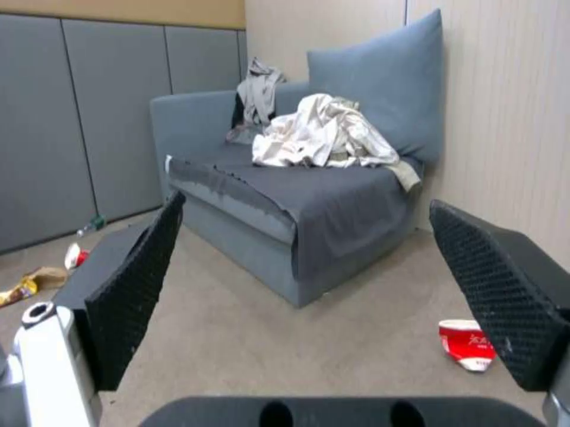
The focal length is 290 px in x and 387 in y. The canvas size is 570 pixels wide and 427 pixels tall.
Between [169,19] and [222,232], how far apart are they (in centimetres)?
116.6

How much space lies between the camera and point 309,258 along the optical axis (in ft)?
2.73

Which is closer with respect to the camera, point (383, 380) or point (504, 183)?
point (383, 380)

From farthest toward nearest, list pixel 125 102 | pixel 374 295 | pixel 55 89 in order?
pixel 125 102, pixel 55 89, pixel 374 295

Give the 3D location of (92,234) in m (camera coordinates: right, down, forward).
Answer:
(-1.078, 0.083, 1.601)

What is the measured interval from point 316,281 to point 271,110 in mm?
1012

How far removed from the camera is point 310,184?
0.95m

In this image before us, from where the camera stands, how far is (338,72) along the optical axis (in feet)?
4.33

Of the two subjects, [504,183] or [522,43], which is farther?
[504,183]

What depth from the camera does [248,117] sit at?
182.9 cm

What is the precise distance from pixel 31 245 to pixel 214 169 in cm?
114.5

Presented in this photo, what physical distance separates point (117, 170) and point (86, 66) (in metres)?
0.45

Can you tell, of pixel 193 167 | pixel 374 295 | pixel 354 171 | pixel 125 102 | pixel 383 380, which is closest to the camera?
pixel 383 380

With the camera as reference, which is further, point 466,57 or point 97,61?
point 97,61

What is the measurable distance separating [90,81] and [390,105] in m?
1.56

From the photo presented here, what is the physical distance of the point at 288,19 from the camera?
1720mm

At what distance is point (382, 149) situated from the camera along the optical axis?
111.6 cm

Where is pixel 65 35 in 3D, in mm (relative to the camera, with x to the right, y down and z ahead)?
(-1135, -696, 1470)

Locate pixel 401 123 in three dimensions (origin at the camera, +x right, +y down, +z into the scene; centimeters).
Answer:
(46.7, -27.8, 116.0)

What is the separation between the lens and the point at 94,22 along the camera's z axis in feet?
5.03

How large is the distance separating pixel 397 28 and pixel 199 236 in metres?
1.17

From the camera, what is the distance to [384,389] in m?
0.65

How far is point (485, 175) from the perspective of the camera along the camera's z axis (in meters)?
1.09
